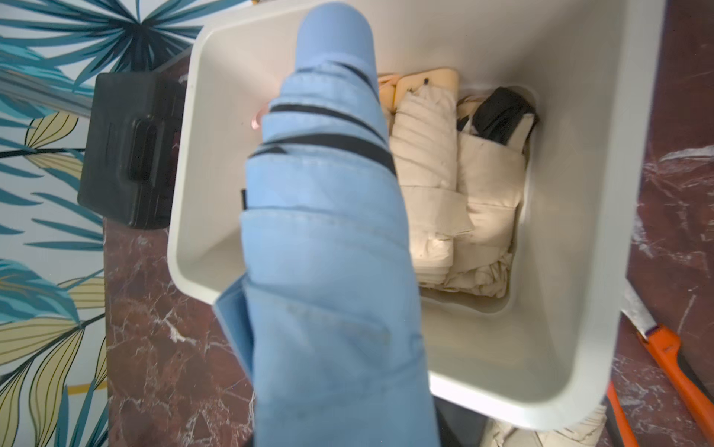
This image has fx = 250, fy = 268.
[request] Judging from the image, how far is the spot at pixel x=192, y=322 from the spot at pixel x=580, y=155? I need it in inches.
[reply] Approximately 20.2 inches.
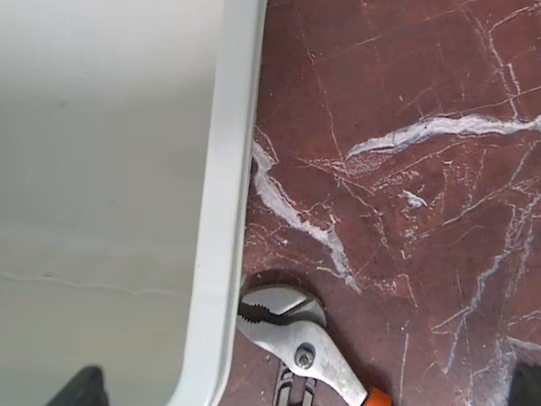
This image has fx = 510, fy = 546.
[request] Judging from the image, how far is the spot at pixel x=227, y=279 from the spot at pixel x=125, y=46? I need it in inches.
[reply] Approximately 7.8 inches.
